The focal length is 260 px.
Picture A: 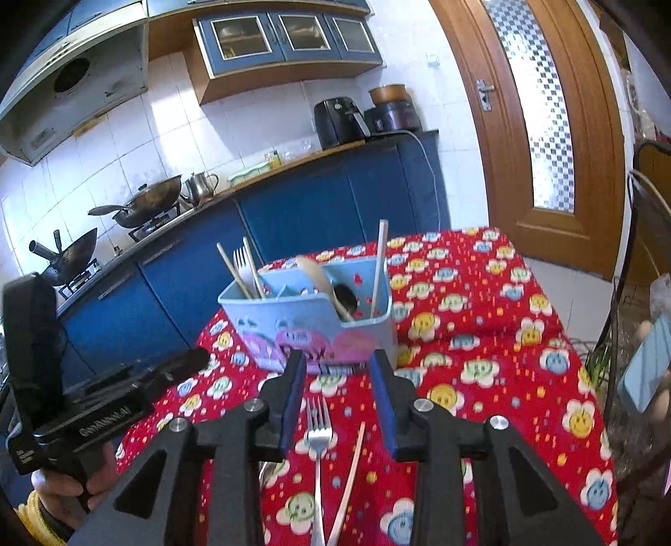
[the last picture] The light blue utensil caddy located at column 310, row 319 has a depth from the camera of 245 mm.
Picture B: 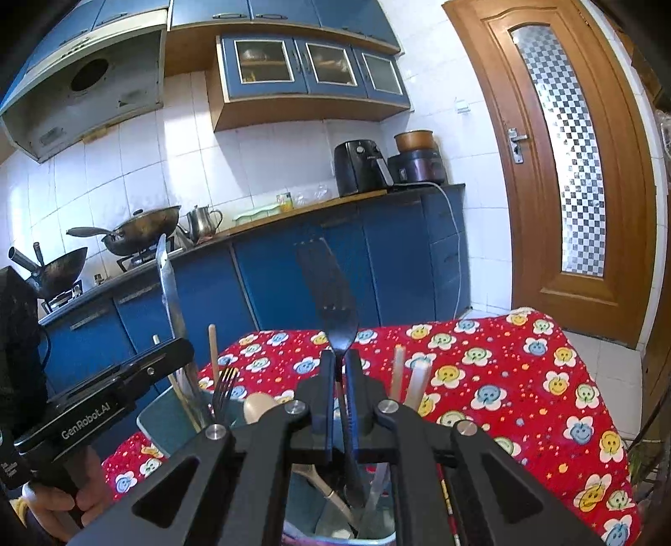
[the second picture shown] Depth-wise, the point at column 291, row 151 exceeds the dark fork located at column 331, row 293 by 1075 mm.
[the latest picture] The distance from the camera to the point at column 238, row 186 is 1102 mm.
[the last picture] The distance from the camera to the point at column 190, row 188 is 979 mm.
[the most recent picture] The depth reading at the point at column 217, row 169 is 1028 mm.
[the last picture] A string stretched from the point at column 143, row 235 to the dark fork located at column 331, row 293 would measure 829 mm.
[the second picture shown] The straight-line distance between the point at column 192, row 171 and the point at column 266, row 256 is 692 mm.
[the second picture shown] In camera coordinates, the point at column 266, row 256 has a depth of 730 mm.
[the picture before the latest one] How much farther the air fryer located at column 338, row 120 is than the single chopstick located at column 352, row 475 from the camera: 920 mm.
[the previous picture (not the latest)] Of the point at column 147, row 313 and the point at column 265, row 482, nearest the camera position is the point at column 265, row 482.
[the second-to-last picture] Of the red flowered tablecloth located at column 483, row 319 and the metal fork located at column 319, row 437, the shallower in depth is the metal fork.
